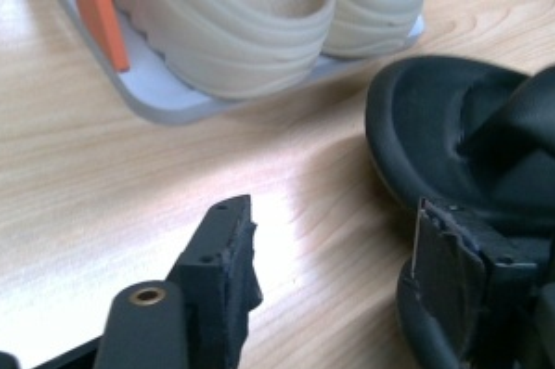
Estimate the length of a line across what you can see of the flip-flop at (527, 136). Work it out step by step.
True size ≈ 7.7 cm
Endpoints: (523, 233), (530, 76)
Size in pixels = √((530 - 523)² + (233 - 76)²) = 157 px
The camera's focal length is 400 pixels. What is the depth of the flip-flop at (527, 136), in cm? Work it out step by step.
Distance from the camera = focal length · true size / size in pixels = 400 · 7.7 / 157 = 19.6 cm
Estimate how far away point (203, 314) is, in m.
0.08
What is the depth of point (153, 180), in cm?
19.3
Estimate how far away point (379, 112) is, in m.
0.20
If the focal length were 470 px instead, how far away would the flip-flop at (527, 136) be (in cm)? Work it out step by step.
Distance from the camera = focal length · true size / size in pixels = 470 · 7.7 / 157 = 23.1 cm
